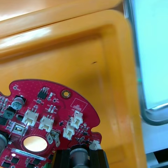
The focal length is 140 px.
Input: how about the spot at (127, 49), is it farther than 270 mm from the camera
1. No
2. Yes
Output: 1.
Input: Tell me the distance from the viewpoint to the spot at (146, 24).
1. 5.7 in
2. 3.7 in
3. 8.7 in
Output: 3.
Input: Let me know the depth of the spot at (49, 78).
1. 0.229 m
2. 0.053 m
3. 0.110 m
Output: 1.
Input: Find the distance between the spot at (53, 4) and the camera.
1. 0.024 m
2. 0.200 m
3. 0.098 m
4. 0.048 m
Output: 2.
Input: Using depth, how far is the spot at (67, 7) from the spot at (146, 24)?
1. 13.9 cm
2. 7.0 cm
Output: 1.
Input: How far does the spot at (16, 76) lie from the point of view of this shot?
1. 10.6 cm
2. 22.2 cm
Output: 2.
